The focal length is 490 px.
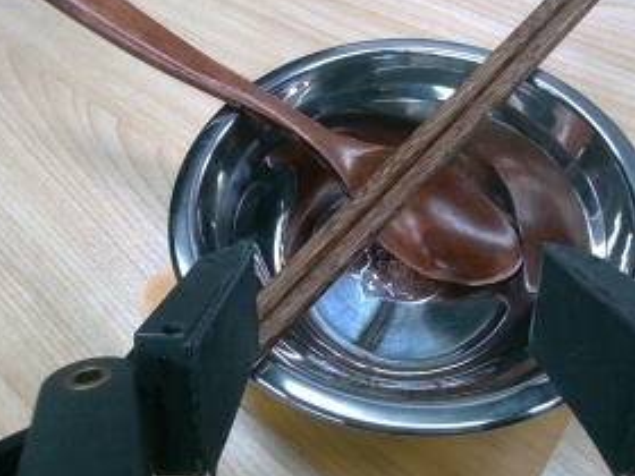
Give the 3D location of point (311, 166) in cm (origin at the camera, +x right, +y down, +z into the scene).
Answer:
(-0.2, -2.5, 17.4)

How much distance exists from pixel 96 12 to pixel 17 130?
4.66 inches

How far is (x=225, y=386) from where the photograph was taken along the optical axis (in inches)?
3.11

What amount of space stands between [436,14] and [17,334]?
0.248m

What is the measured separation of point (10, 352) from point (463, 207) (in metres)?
0.164

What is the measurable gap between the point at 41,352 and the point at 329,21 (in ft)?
0.692

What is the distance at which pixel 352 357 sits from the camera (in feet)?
0.511

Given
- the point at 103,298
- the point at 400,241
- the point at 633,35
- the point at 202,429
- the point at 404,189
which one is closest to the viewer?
the point at 202,429

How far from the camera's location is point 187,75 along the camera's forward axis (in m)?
0.157

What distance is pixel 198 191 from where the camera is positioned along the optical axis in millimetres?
145

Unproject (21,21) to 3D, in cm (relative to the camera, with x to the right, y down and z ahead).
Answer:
(-16.7, -12.3, 29.4)

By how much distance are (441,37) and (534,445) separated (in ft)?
0.666

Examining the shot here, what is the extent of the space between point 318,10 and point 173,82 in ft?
0.300

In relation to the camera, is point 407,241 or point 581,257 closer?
point 581,257

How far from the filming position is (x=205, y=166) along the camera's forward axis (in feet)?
0.494

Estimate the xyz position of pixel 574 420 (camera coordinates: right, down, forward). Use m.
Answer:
(0.080, 0.056, 0.145)

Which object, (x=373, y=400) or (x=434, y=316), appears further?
(x=434, y=316)

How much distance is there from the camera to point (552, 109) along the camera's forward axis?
0.155 metres

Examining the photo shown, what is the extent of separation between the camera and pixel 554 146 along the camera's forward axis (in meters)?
0.156

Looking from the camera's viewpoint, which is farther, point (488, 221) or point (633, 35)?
point (633, 35)

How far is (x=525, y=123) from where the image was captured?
0.163 metres

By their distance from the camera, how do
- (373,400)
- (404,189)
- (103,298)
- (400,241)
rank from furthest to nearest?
(103,298) > (400,241) > (404,189) > (373,400)

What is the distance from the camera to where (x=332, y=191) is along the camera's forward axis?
0.178 m
